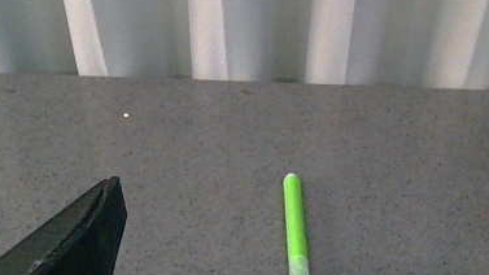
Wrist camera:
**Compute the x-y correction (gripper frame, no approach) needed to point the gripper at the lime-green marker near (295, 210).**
Right by 0.4 centimetres; down by 24.8 centimetres

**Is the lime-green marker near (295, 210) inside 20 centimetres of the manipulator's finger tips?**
No

